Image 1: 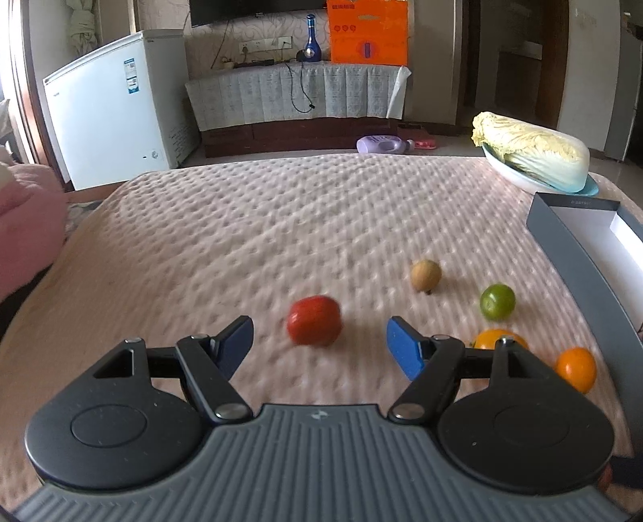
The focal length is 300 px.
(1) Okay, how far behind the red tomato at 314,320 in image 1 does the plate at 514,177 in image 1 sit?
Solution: Around 15 cm deeper.
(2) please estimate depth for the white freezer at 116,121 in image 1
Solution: Depth: 126 cm.
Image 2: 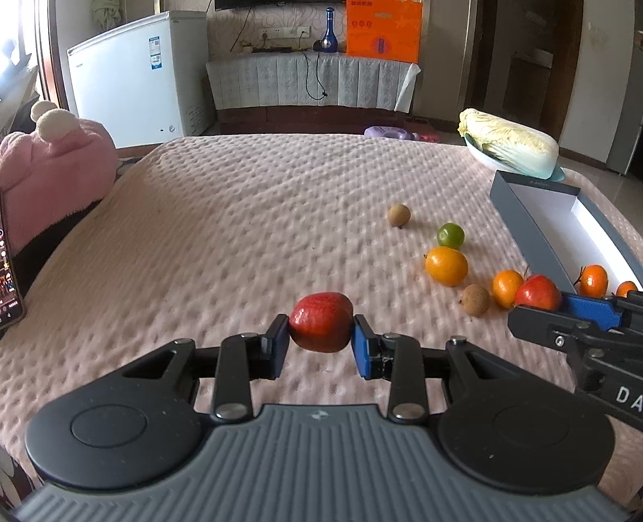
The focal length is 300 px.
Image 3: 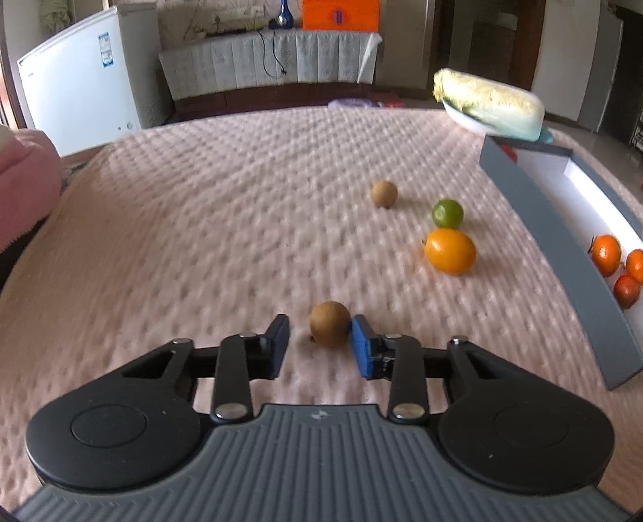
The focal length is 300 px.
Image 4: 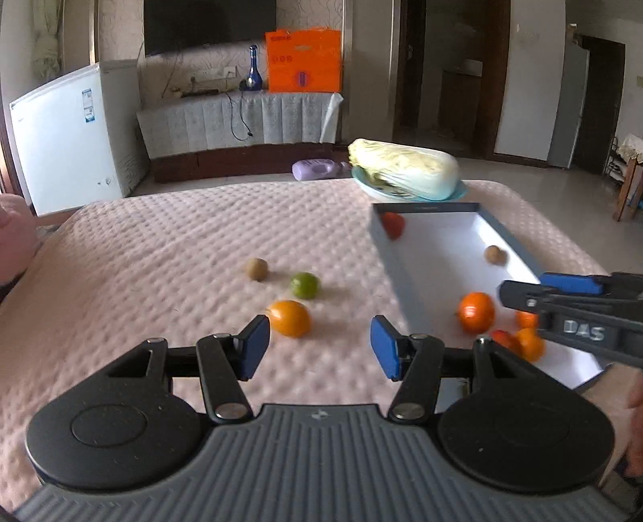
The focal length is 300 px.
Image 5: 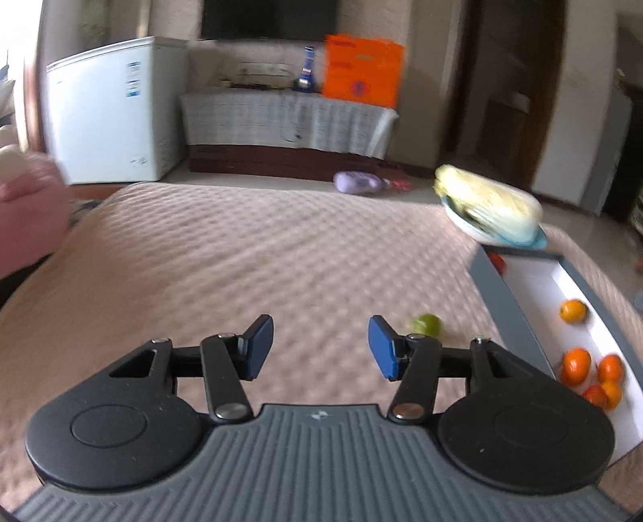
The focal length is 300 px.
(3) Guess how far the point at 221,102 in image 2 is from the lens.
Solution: That's 162 cm.
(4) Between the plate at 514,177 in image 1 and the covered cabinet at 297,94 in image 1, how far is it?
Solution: Roughly 139 cm in a straight line.
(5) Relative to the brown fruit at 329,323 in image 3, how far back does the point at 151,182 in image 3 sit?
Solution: Looks like 14 cm.
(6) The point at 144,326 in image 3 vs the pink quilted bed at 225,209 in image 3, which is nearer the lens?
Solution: The point at 144,326 in image 3, it seems.
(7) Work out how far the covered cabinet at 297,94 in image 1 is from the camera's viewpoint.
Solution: I'd say 144 cm.
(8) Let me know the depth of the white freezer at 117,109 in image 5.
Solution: The depth is 123 cm.
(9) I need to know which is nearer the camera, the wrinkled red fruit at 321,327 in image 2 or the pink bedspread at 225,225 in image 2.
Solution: The wrinkled red fruit.
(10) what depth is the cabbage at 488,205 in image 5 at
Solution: 42 cm, roughly.
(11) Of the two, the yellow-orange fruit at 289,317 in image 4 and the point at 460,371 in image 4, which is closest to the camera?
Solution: The closer one is the point at 460,371 in image 4.
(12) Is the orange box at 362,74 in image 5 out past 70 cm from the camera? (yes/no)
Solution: Yes
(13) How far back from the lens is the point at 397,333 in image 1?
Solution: 13 cm or so.
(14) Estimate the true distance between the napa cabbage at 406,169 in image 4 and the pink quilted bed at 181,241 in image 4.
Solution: They're about 36 cm apart.
